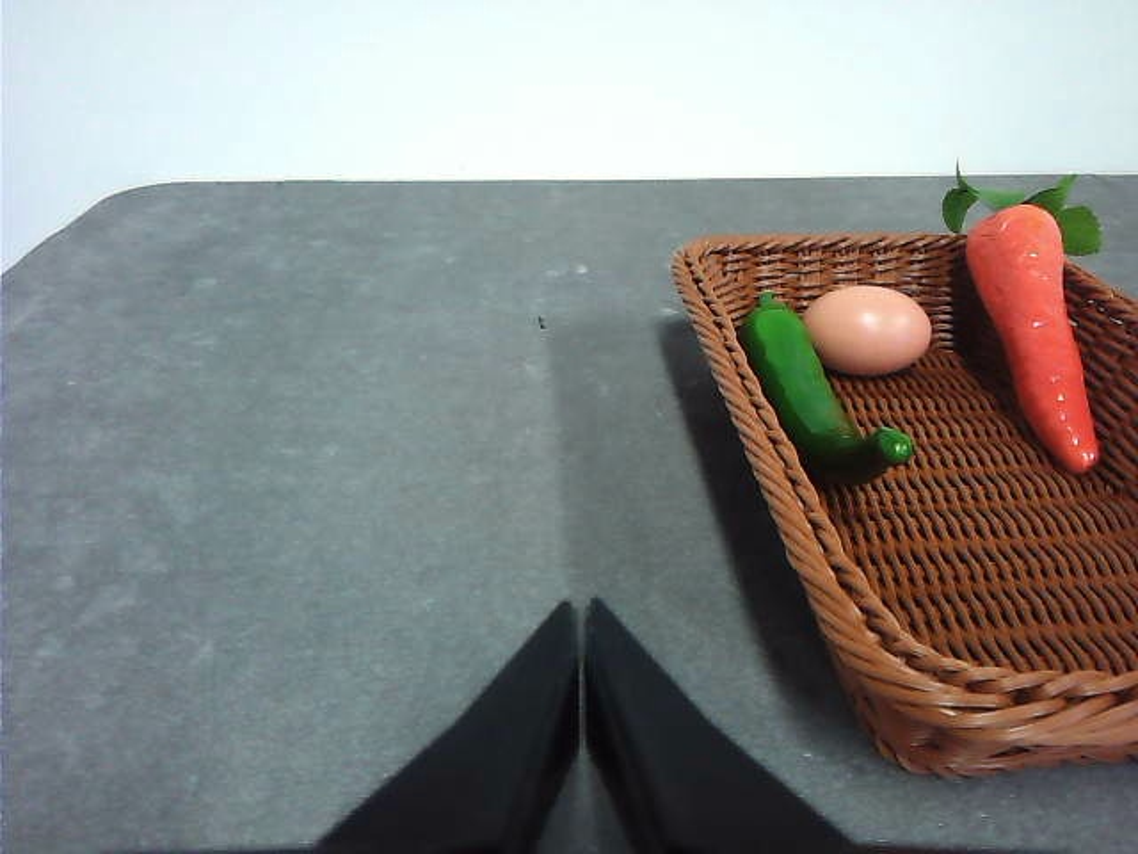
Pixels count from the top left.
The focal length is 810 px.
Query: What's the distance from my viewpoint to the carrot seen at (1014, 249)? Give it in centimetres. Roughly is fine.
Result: Maybe 38cm.
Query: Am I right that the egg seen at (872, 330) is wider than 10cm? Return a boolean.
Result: False
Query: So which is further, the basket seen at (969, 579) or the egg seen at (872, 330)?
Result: The egg, I'd say.
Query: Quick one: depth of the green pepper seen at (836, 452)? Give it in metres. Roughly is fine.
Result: Approximately 0.30m.
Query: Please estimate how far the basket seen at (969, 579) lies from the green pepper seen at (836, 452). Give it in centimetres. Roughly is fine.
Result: Roughly 6cm in a straight line.
